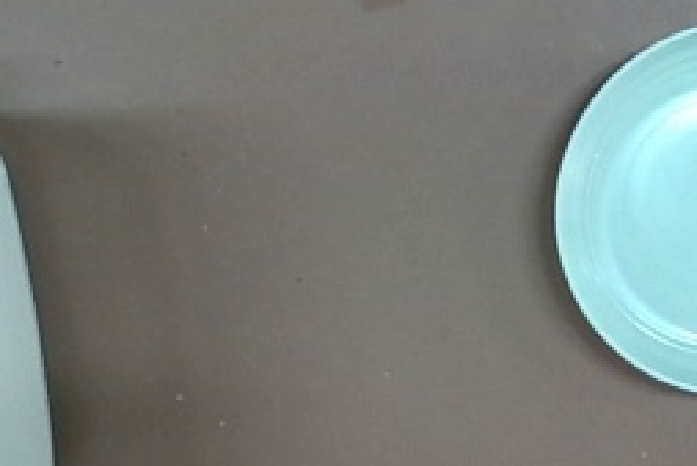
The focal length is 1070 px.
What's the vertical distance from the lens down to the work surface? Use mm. 581 mm.
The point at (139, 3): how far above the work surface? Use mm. 0 mm.
